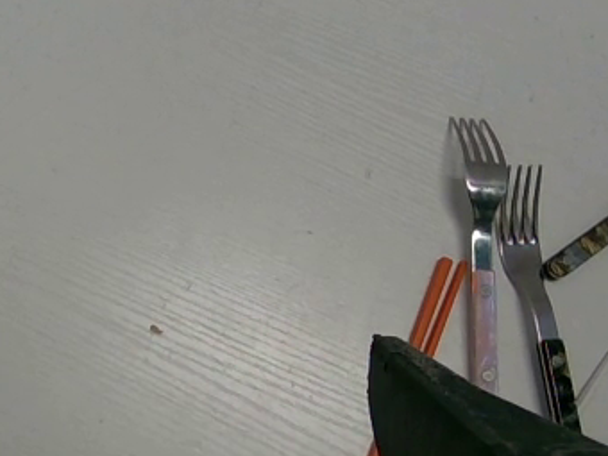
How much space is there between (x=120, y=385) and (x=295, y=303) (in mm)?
103

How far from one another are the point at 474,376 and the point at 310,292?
99 millimetres

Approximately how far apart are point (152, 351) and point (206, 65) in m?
0.173

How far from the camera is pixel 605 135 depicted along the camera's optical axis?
0.461 metres

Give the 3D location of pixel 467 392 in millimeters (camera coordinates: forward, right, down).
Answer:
(112, 25, 25)

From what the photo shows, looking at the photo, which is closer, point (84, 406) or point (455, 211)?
point (84, 406)

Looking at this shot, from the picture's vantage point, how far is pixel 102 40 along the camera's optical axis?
410 millimetres

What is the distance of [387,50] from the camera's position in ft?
1.468

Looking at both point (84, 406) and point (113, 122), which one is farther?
point (113, 122)

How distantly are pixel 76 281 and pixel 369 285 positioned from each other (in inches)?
6.26

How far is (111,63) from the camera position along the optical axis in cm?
40.6

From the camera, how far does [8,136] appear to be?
0.377 metres

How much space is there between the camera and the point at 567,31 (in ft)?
1.578

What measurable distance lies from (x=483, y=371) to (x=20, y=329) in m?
0.247

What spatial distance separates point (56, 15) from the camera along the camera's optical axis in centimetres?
40.9

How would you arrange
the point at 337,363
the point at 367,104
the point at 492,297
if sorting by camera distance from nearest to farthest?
the point at 337,363 → the point at 492,297 → the point at 367,104

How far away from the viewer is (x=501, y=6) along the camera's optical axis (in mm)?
477

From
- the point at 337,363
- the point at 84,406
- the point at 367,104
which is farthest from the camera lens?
the point at 367,104

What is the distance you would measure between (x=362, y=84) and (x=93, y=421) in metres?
0.249

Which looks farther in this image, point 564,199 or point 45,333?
point 564,199

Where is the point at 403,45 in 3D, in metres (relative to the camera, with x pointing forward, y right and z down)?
(0.451, 0.059, -0.111)

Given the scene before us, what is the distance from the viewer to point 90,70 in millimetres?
401

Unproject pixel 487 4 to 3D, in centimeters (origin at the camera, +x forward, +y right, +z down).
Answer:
(47.5, 11.4, -14.1)
